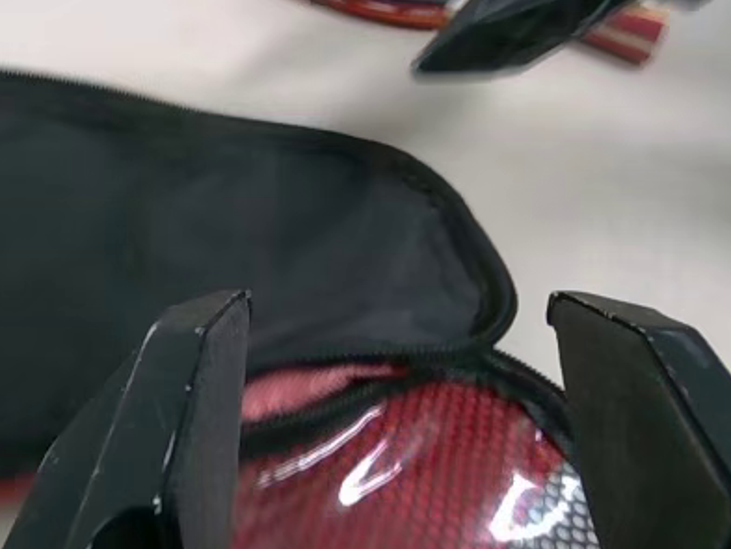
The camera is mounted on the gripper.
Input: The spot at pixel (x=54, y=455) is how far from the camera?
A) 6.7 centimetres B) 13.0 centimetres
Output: A
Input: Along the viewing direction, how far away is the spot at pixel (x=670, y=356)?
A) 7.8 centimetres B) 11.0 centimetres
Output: A
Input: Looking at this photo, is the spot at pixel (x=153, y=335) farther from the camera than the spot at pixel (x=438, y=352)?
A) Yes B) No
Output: B
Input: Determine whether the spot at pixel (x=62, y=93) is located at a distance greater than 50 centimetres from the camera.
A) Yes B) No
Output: B
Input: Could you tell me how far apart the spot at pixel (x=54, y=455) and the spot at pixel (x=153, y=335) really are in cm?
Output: 1.7 centimetres
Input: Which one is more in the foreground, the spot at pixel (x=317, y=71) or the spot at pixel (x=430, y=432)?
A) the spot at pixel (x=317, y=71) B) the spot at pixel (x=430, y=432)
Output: B
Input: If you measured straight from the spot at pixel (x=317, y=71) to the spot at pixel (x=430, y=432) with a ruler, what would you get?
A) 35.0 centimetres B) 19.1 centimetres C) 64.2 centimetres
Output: B
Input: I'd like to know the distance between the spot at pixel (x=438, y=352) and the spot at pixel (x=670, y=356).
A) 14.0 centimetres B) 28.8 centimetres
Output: A
